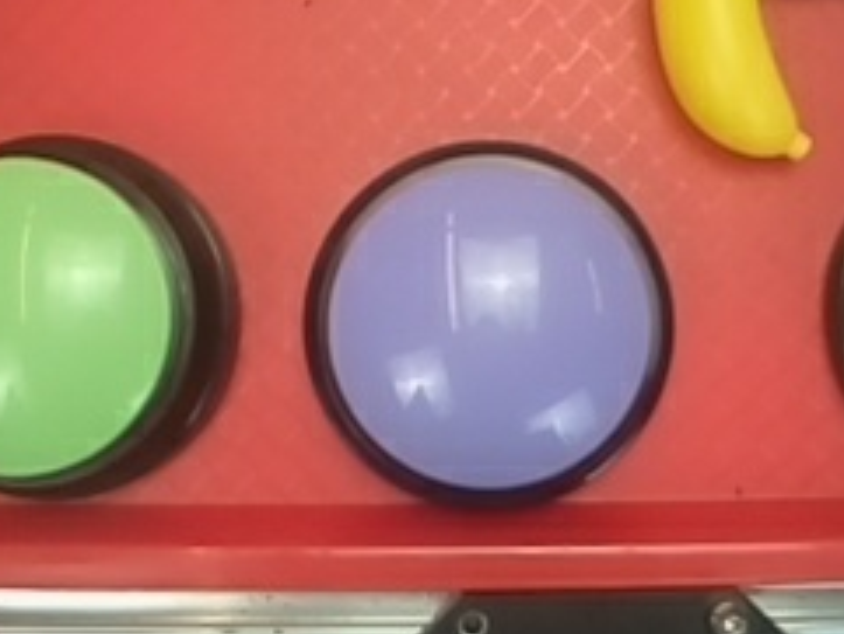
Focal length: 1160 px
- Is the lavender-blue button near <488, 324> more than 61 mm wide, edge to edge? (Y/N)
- Y
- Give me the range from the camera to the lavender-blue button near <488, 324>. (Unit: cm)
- 24.8 cm
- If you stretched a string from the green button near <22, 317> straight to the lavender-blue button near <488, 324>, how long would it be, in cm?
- 10.0 cm
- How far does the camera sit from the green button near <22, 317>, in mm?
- 245 mm
